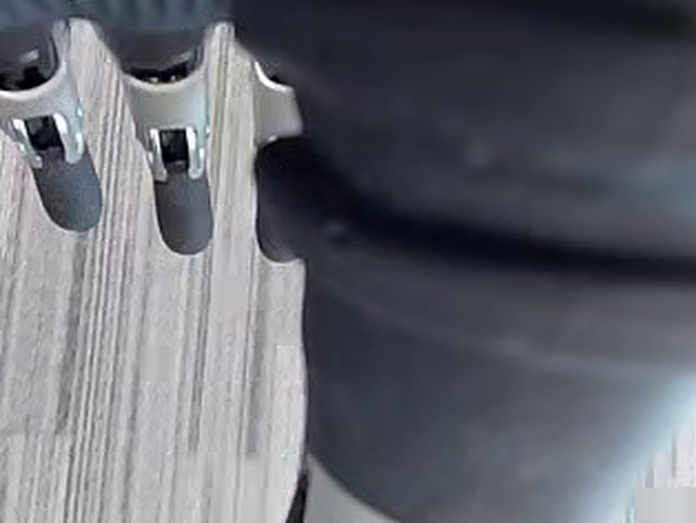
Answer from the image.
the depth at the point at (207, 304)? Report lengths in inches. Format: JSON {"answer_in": 26.6}
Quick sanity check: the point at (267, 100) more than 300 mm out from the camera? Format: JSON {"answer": false}
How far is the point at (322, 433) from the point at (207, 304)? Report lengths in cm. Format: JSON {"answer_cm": 62.8}
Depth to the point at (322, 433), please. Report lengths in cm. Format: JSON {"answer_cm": 6.4}
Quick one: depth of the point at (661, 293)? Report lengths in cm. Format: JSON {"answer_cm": 5.1}
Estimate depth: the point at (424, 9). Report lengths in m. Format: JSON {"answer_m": 0.048}
